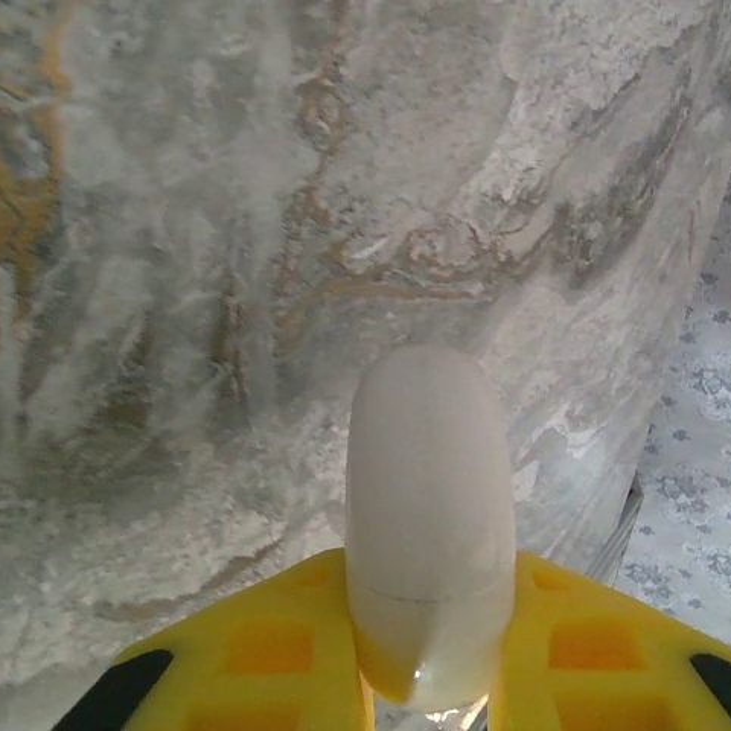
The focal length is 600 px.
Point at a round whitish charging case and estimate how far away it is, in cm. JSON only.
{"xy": [428, 518], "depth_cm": 6.3}
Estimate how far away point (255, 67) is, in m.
0.082
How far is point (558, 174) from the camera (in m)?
0.171
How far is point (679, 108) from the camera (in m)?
0.238
